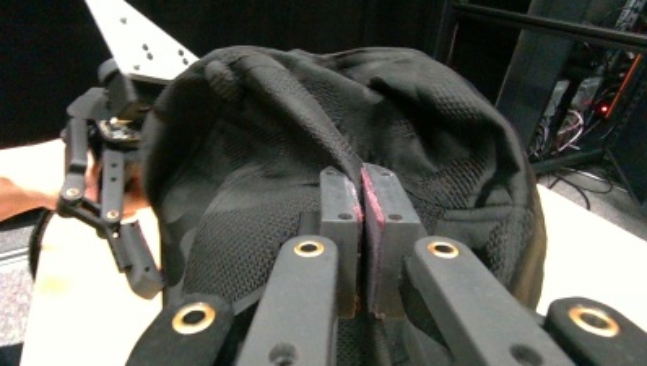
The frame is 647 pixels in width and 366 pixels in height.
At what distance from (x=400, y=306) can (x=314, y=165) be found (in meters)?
0.054

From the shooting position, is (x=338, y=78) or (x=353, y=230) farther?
(x=338, y=78)

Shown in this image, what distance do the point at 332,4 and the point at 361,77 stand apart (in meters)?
1.170

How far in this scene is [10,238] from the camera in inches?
50.13

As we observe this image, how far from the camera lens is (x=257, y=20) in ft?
3.568

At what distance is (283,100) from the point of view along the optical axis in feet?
0.377

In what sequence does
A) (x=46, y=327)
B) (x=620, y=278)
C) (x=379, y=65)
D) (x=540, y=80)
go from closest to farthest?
(x=379, y=65) < (x=46, y=327) < (x=620, y=278) < (x=540, y=80)

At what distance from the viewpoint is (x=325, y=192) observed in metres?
0.093

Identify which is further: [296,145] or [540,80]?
[540,80]

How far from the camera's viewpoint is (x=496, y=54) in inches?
55.42

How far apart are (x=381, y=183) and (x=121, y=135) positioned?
0.565 ft

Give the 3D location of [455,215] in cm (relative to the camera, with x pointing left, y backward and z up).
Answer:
(-4.2, -11.2, -1.0)

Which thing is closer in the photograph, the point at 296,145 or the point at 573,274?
the point at 296,145

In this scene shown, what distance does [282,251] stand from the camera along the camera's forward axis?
72 mm

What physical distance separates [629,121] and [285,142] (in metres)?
2.189

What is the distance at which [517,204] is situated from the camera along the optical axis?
0.104 m

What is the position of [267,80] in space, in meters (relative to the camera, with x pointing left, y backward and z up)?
(0.019, -0.118, 0.034)

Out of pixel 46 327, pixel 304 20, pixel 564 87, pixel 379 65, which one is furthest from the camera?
pixel 564 87

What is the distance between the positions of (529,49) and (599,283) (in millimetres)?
1262

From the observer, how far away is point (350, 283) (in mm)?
81

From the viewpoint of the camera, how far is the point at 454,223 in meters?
0.110

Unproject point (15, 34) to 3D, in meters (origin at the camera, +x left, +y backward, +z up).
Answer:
(0.687, -0.788, 0.330)

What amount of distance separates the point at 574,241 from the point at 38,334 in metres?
0.545
